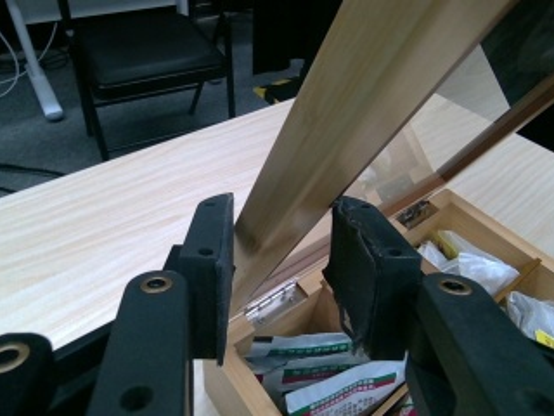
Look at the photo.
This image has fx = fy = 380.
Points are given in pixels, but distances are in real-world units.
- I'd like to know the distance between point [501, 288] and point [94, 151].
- approx. 139 cm
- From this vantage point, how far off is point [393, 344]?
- approx. 8 cm
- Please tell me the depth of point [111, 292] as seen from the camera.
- approx. 29 cm
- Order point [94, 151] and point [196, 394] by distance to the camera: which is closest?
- point [196, 394]
